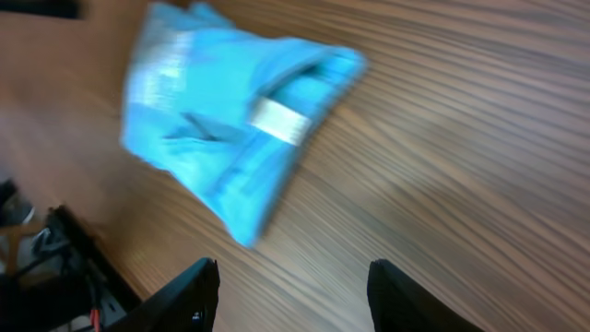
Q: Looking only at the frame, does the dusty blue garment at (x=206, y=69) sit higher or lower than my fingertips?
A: higher
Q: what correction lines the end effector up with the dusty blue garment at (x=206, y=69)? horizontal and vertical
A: 84 mm left / 36 mm up
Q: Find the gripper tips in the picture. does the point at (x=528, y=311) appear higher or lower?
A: lower
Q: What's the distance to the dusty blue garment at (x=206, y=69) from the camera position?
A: approx. 284 mm
